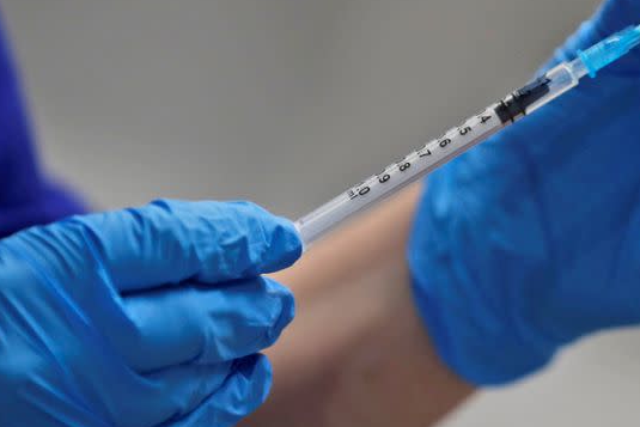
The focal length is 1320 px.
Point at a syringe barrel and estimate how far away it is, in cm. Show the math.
Location: (400, 174)
Opposite edges: (299, 233), (500, 107)
Size in the image = sqrt((500 - 299)**2 + (233 - 107)**2) = 237 px
True size ~ 5.9 cm
Distance from the camera = focal length * true size / size in the image = 1320 * 5.9 / 237 = 32.9 cm
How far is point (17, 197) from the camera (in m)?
0.34
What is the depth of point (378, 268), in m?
0.40
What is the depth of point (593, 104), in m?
0.37
